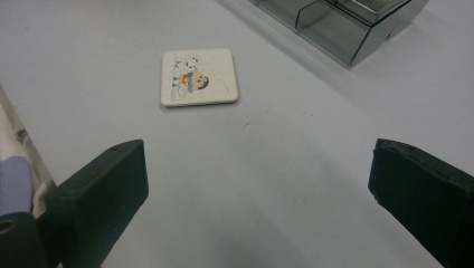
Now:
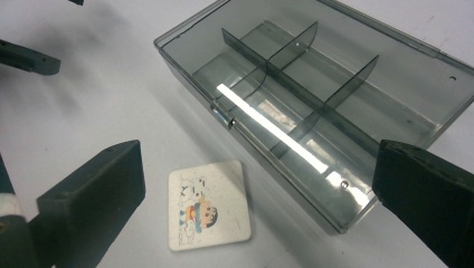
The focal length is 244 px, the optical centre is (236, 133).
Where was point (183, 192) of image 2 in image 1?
[177, 65]
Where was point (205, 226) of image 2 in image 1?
[196, 88]
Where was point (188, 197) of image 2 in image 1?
[181, 68]
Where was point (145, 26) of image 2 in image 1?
out of view
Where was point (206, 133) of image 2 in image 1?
[199, 30]
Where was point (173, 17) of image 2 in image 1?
out of view
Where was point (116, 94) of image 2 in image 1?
out of view
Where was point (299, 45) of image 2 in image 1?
out of view
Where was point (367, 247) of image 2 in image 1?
[332, 110]
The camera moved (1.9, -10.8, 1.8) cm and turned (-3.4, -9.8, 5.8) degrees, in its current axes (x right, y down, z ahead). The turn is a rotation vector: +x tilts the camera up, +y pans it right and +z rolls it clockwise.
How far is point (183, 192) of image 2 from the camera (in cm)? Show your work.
Match in image 1: (177, 65)
Lens distortion: small
Without the rotation = (177, 65) rotated by (3.4, 9.8, -5.8) degrees = (212, 56)
Shift in y = 56 - 192 = -136 px
Pixels from centre = 56 - 133 = -77 px
Depth = (focal length · move down - pixels from centre · move ahead) / shift = (244 · (-10.8) - (-77) · 1.8) / (-136) = (-2635.2 - (-138.6)) / (-136) = -2496.6 / (-136) = 18.4 cm
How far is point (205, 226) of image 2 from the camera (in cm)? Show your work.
Match in image 1: (196, 88)
Lens distortion: small
Without the rotation = (196, 88) rotated by (3.4, 9.8, -5.8) degrees = (233, 76)
Shift in y = 76 - 226 = -150 px
Pixels from centre = 76 - 133 = -57 px
Depth = (focal length · move down - pixels from centre · move ahead) / shift = (244 · (-10.8) - (-57) · 1.8) / (-150) = (-2635.2 - (-102.6)) / (-150) = -2532.6 / (-150) = 16.9 cm
